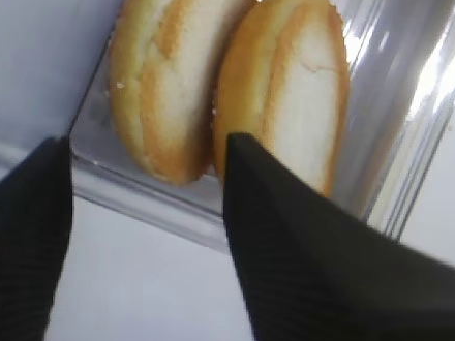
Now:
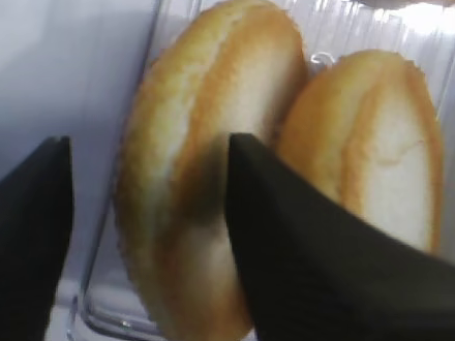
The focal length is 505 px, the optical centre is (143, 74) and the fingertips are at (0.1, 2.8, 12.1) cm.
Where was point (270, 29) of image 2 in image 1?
out of view
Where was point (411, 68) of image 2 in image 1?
[333, 11]
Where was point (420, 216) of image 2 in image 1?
[326, 127]
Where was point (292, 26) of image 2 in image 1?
out of view
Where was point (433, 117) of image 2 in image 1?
[345, 58]
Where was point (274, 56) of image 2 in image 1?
out of view
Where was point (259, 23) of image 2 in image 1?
out of view
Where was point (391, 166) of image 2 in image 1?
[309, 71]
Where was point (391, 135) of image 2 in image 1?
[312, 51]
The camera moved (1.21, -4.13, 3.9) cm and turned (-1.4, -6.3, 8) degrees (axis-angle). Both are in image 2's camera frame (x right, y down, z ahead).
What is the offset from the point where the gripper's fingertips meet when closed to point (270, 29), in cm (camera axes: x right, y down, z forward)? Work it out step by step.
In image 1: out of view, so can't triangulate
Depth by eye ≈ 13.5 cm
Right of the camera = (x - centre x) · depth / focal length = (270 - 143) · 13.5 / 505 = 3.4 cm
Down from the camera = (y - centre y) · depth / focal length = (29 - 74) · 13.5 / 505 = -1.2 cm
Offset = (right, down, depth) - fingertips = (3.4, -1.2, 13.5) - (0.1, 2.8, 12.1) = (3.3, -4.0, 1.4) cm
Would closing now pinch that exact spot? no
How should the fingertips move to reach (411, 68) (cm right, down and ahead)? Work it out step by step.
In image 1: (333, 11)
Lens distortion: small
With the camera's turn undone = (333, 11) rotated by (1.4, 6.3, -8) degrees = (388, -36)
Shift in y = -36 - 68 = -104 px
Pixels from centre = -36 - 74 = -110 px
Depth = (focal length · move down - pixels from centre · move ahead) / shift = (505 · (-4.13) - (-110) · 3.9) / (-104) = (-2085.65 - (-429)) / (-104) = -1656.65 / (-104) = 15.9 cm
Right of the camera = (x - centre x) · depth / focal length = (411 - 143) · 15.9 / 505 = 8.4 cm
Down from the camera = (y - centre y) · depth / focal length = (68 - 74) · 15.9 / 505 = -0.2 cm
Offset = (right, down, depth) - fingertips = (8.4, -0.2, 15.9) - (0.1, 2.8, 12.1) = (8.3, -3.0, 3.8) cm
Would closing now pinch that exact spot? no
